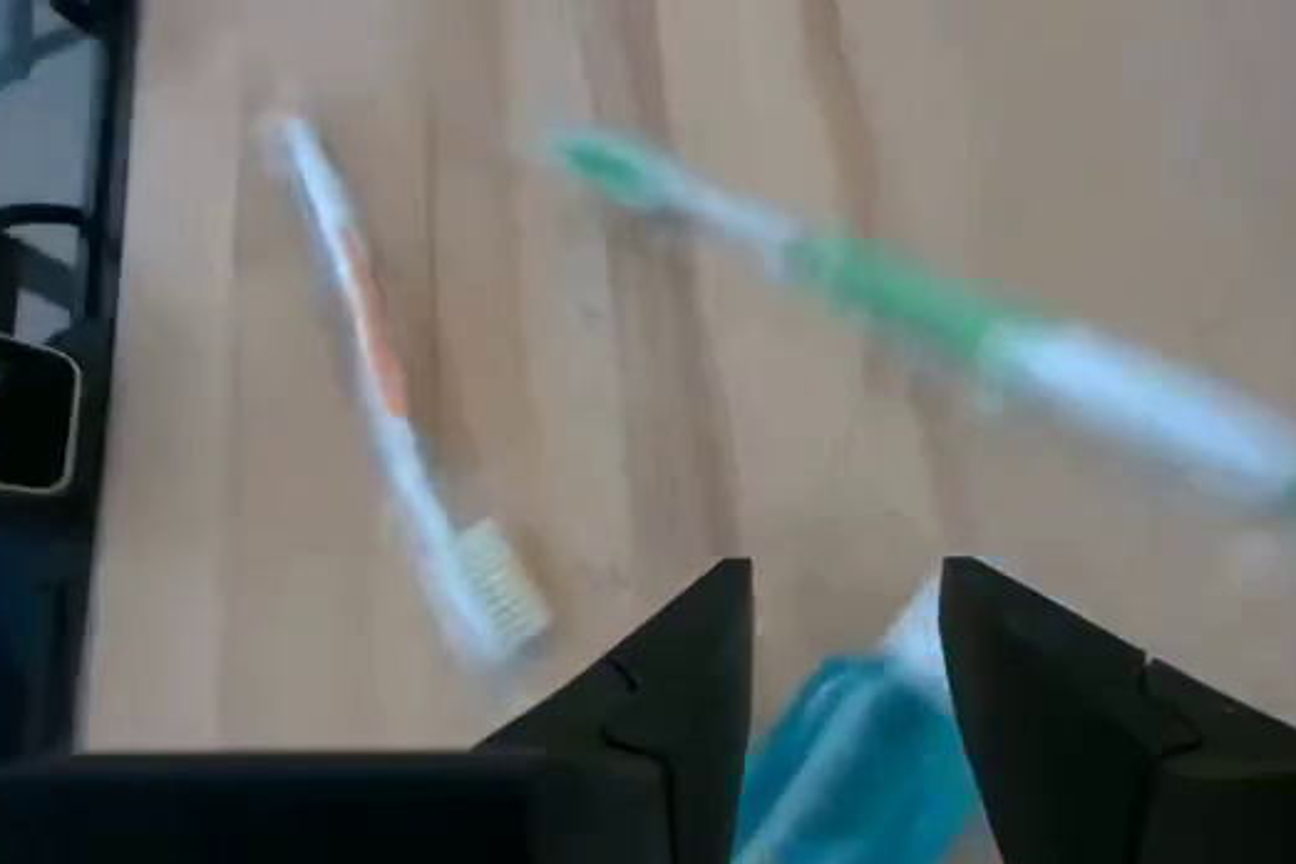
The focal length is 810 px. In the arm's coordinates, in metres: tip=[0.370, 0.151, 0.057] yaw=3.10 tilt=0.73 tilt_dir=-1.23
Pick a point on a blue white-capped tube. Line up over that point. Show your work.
Blue white-capped tube: at (855, 743)
Spot straight below the gripper: (907, 623)
Error right in the image ≈ -0.010 m
Error up in the image ≈ -0.021 m
Image right, in the arm's axes = (cos(yaw), sin(yaw)) = (cos(3.10), sin(3.10)) = (-0.999, 0.042)
Image up, in the arm's axes = (-sin(yaw), cos(yaw)) = (-0.042, -0.999)
Move = error right · image right + error up · image up = -0.010 · (-0.999, 0.042) + (-0.021) · (-0.042, -0.999) = (0.011, 0.021) m
Target = tip + move = (0.370, 0.151) + (0.011, 0.021) = (0.381, 0.172) m
Length of the move = √(0.011² + 0.021²) = 0.024 m
Lined up to begin with (within 0.02 m)? 0.024 ≥ 0.02, so no
